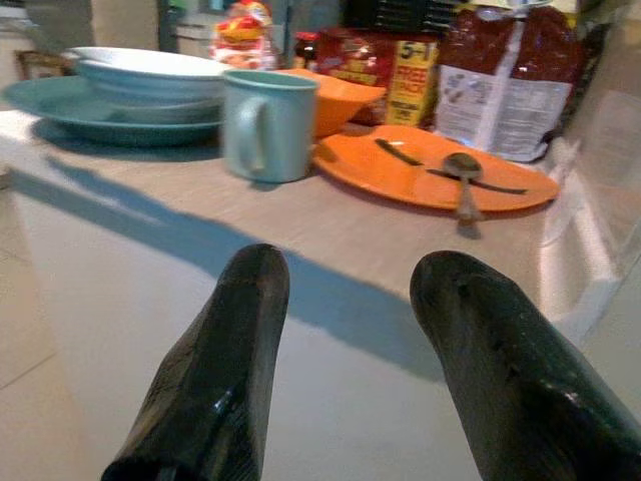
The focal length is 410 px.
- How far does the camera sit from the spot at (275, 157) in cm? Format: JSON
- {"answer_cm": 32.7}
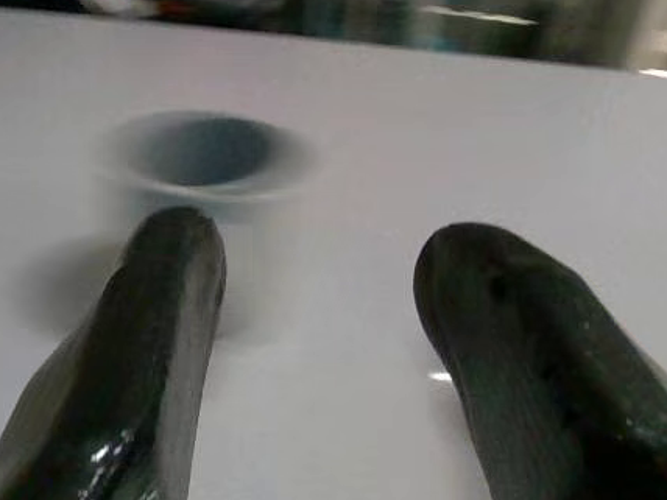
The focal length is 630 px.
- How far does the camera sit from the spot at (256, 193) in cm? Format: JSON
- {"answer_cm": 23.0}
